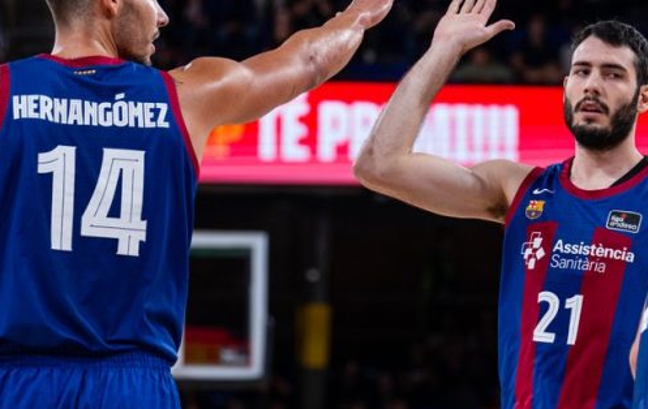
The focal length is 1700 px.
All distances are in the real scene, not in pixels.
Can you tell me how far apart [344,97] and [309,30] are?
1087 centimetres

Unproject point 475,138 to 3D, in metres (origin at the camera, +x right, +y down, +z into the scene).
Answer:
(1.45, -0.63, 16.37)

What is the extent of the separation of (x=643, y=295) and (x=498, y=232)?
56.2 ft

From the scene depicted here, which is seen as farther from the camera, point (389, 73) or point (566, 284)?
point (389, 73)

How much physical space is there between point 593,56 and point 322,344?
44.7ft

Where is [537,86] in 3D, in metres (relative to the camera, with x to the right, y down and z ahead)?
(2.07, -1.14, 16.51)

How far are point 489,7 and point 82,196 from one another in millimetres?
2351

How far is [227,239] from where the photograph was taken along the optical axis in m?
17.0

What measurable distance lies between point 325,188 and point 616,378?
11190 millimetres

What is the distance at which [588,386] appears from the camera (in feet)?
18.9

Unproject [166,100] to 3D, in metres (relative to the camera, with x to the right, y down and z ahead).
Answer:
(-0.43, -0.28, 4.70)

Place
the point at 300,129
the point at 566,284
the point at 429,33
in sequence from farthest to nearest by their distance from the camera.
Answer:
the point at 429,33 → the point at 300,129 → the point at 566,284

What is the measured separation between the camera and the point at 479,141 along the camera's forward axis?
16.4 metres

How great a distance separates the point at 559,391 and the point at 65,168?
2064 millimetres

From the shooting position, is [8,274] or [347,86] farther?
[347,86]

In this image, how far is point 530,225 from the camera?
6.08 metres

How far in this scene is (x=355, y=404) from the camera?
1937 centimetres

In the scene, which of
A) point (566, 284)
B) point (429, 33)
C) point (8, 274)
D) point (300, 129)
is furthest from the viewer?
point (429, 33)

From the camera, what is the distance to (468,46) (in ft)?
20.5

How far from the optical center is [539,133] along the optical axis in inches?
644

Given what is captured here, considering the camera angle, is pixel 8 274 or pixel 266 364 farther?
pixel 266 364

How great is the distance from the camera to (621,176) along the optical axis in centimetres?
613

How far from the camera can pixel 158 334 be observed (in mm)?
4606
